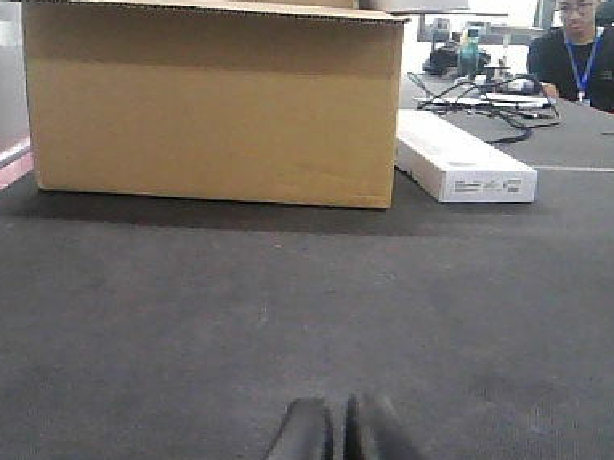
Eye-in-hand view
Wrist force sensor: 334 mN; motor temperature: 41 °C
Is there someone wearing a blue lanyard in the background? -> Yes, at the top right.
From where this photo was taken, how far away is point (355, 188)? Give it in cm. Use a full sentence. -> Along the camera's viewing axis, point (355, 188) is 101.2 centimeters out.
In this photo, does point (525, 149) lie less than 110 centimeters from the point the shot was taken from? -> No
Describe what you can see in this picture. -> A dark tabletop holds a big brown cardboard box and a long white box, with black cables and a seated person farther back and gripper tips blurred at the bottom edge.
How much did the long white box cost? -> I can't tell the price of the long white box from the photo.
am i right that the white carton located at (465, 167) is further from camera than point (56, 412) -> Yes
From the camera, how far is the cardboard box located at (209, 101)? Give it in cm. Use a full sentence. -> From where the picture was taken, the cardboard box located at (209, 101) is about 98.2 centimeters away.
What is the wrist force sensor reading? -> The wrist force sensor reads 334 mN.
